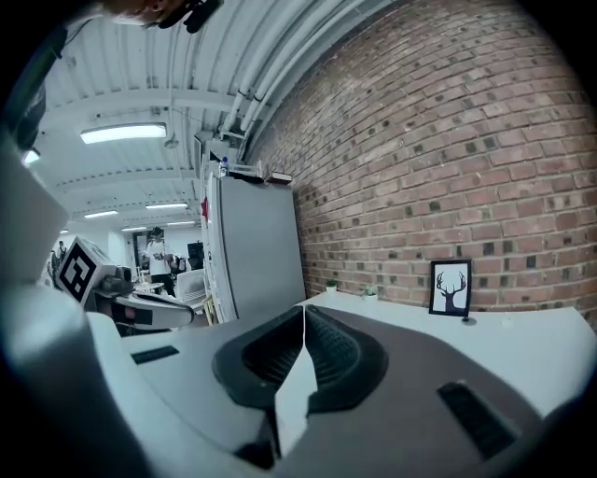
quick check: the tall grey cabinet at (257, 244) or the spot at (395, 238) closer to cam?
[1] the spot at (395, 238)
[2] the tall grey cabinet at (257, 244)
[1]
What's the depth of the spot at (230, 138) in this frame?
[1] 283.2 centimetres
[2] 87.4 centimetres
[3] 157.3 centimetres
[3]
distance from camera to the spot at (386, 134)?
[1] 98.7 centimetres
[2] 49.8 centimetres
[2]
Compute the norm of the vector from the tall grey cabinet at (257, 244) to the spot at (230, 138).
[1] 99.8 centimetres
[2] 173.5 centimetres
[2]
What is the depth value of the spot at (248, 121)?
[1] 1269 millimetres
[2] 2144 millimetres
[1]
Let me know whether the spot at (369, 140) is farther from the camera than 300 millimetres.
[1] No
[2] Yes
[2]
